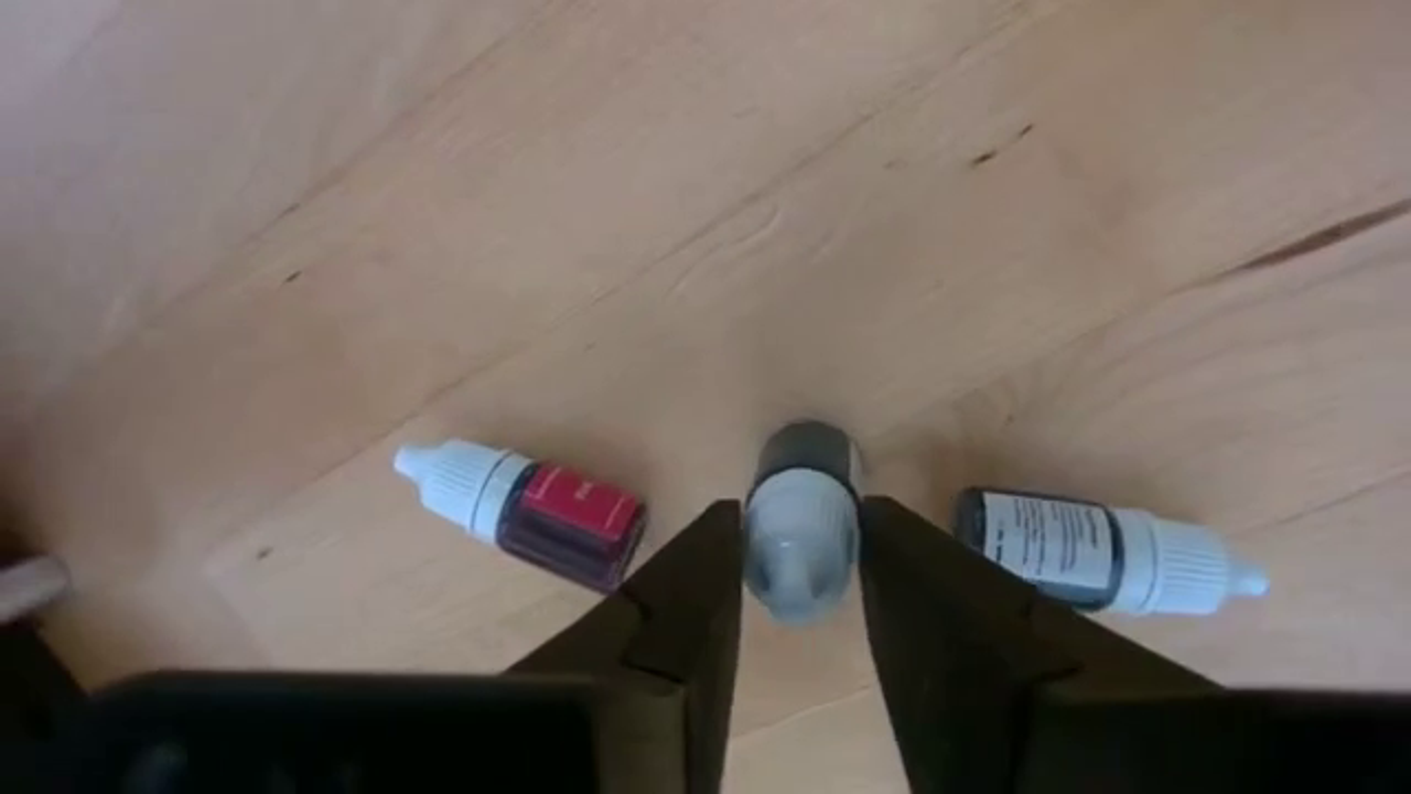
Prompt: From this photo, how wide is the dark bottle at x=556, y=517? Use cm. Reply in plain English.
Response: I'd put it at 1.7 centimetres.

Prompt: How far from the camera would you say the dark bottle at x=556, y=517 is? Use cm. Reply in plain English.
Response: The dark bottle at x=556, y=517 sits about 13.1 centimetres away.

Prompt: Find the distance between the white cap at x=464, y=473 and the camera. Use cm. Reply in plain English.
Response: Around 13.6 centimetres.

